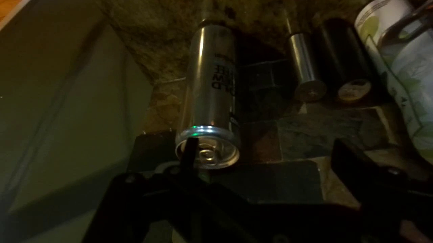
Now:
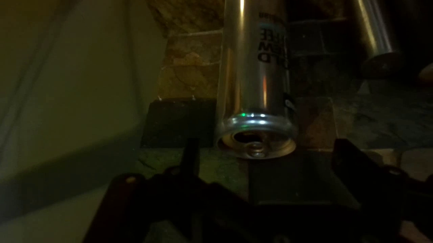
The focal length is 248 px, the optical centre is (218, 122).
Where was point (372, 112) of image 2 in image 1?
[308, 128]
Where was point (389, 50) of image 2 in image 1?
[312, 78]
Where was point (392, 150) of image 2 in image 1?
[324, 158]
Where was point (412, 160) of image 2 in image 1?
hidden
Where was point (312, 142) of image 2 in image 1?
[261, 156]
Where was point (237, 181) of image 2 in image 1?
hidden
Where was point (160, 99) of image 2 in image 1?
[144, 133]
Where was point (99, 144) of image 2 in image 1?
[95, 173]
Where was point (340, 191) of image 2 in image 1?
[281, 193]
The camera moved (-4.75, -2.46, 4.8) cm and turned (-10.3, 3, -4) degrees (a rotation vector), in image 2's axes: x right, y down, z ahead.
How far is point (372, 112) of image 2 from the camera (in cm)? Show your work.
In image 1: (308, 128)
Lens distortion: small
With the camera's turn undone = (308, 128) rotated by (10.3, -3, 4) degrees = (295, 89)
Disparity in x = 295 - 372 = -77 px
Pixels from centre = 295 - 218 = 77 px
Depth = (focal length * move right - pixels from centre * move ahead) / disparity = (248 * (-4.75) - 77 * 4.8) / (-77) = (-1178 - 369.6) / (-77) = -1547.6 / (-77) = 20.1 cm
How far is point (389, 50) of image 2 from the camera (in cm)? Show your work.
In image 1: (312, 78)
Lens distortion: small
With the camera's turn undone = (312, 78) rotated by (10.3, -3, 4) degrees = (306, 38)
Disparity in x = 306 - 389 = -83 px
Pixels from centre = 306 - 218 = 88 px
Depth = (focal length * move right - pixels from centre * move ahead) / disparity = (248 * (-4.75) - 88 * 4.8) / (-83) = (-1178 - 422.4) / (-83) = -1600.4 / (-83) = 19.3 cm
